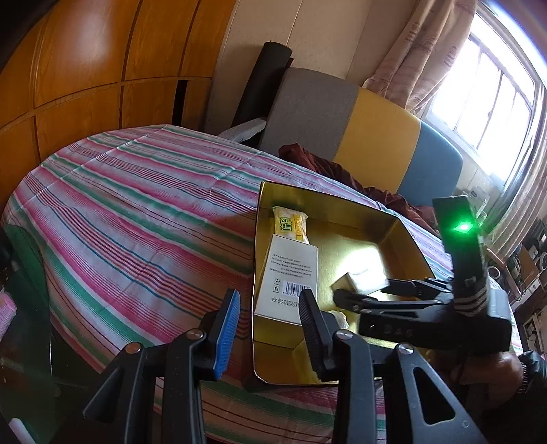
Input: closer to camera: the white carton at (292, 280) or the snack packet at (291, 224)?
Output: The white carton.
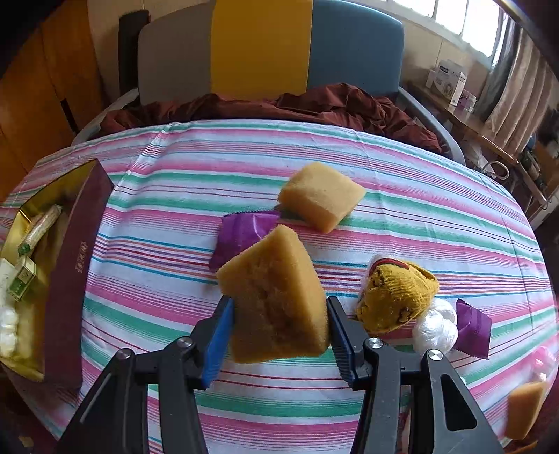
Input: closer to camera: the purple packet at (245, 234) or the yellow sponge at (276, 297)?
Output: The yellow sponge.
